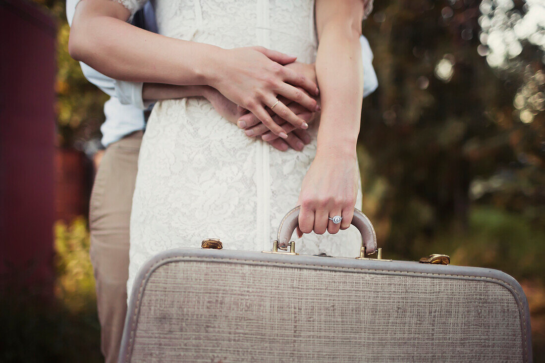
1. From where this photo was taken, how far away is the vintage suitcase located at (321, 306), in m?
The camera is 0.671 metres from the vintage suitcase located at (321, 306).
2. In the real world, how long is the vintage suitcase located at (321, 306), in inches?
Roughly 21.3 inches.
